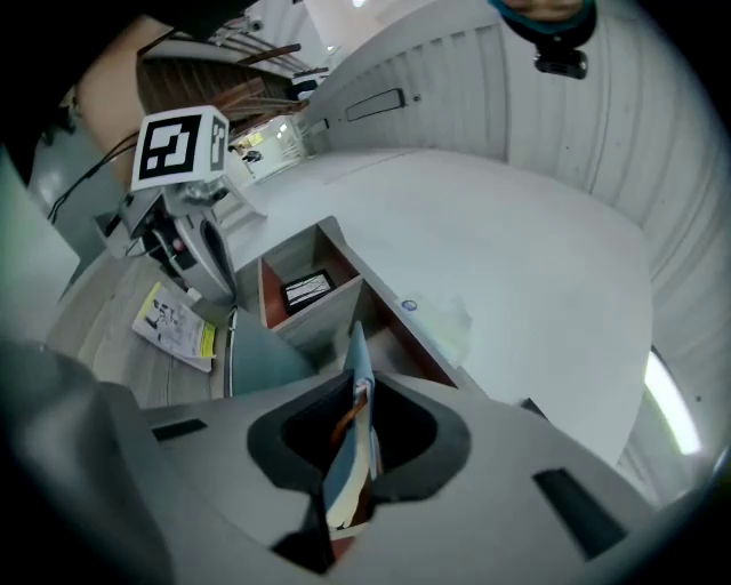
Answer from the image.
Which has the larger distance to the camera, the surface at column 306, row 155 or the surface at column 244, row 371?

The surface at column 306, row 155

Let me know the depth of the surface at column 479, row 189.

Roughly 71.1cm

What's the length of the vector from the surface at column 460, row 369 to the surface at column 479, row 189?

Roughly 88.4cm

